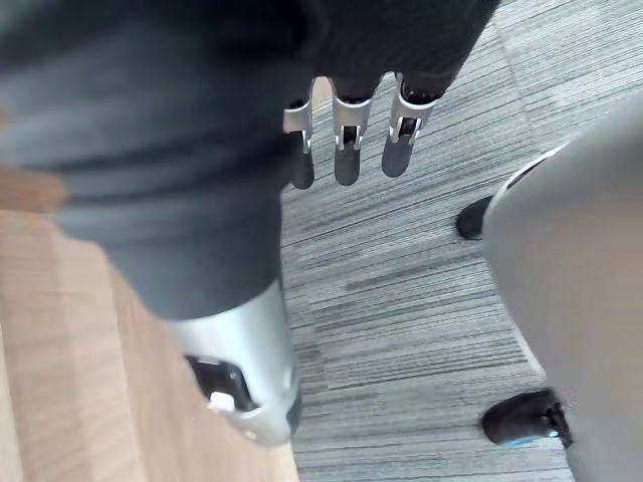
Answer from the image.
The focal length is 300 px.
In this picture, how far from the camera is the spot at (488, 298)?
about 52.7 cm
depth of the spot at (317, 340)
about 63.6 cm
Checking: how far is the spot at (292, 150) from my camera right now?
about 6.1 cm
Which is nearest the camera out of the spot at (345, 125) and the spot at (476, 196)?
the spot at (345, 125)
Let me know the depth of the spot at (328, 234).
about 63.1 cm
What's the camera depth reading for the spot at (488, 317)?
about 52.6 cm
